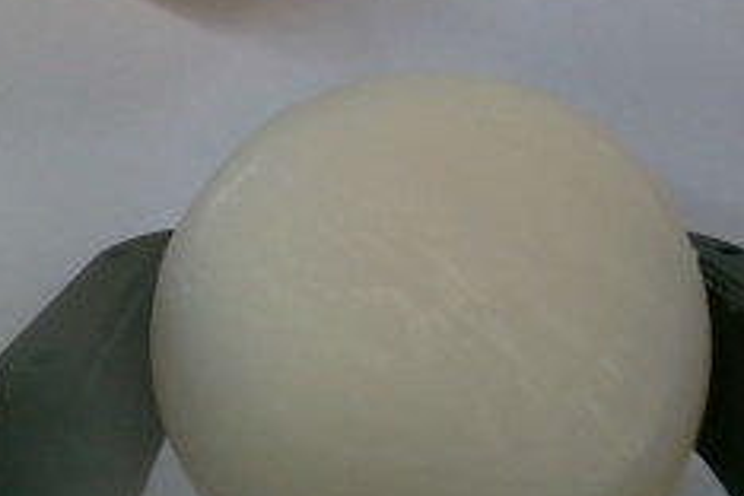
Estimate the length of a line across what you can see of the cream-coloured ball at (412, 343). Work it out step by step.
Physical size ≈ 6.1 cm
Edges: (154, 343), (707, 343)
Size in the image = 707 - 154 = 553 px
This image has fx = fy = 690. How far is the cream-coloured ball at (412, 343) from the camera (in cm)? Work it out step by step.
Distance from the camera = focal length * physical size / size in the image = 690 * 6.1 / 553 = 7.6 cm
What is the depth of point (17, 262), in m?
0.17
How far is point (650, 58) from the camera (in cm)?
17.5
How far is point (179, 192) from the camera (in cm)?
17.2
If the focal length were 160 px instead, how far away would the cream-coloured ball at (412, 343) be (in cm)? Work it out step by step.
Distance from the camera = focal length * physical size / size in the image = 160 * 6.1 / 553 = 1.8 cm
